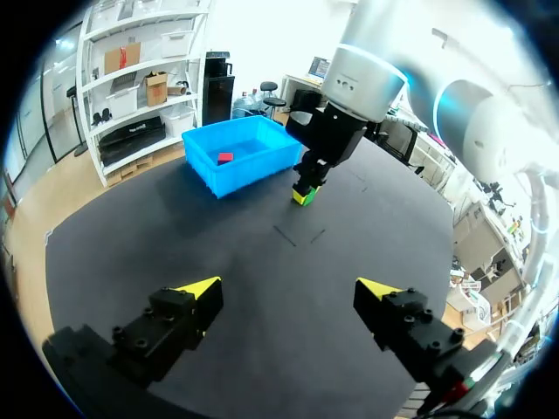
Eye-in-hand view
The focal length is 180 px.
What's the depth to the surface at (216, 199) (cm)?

Approx. 31.6 centimeters.

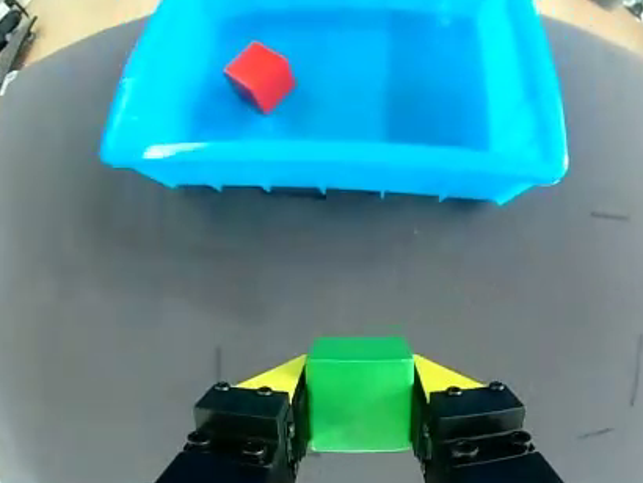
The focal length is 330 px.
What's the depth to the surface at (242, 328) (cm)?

Approx. 19.7 centimeters.

